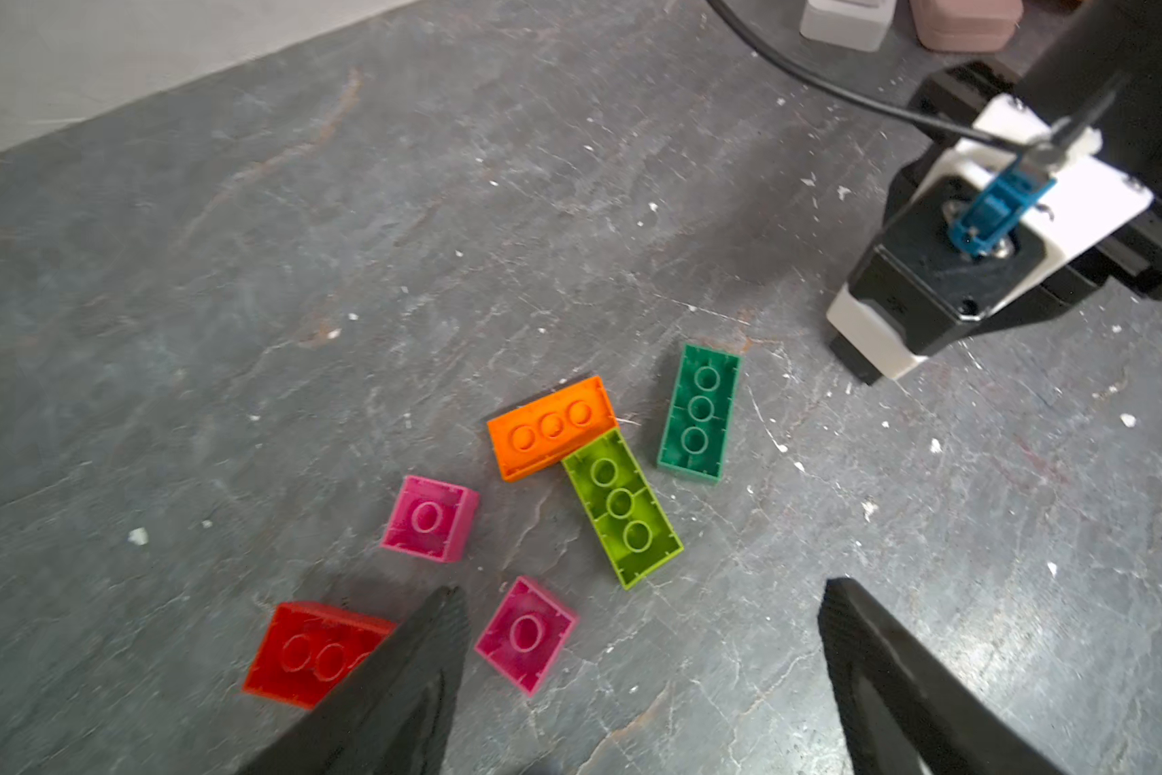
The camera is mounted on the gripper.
Operator: Is the long lime brick near (640, 541) too wide relative to a 0.05 m gripper opening?
Robot: no
Operator: Is the 0.07 m opening of the gripper too small for the pink square near (436, 507)?
Robot: no
Operator: Assuming the long lime brick near (640, 541) stays put, should the orange brick near (567, 419) be carried down or up in the picture to reach it?
Robot: down
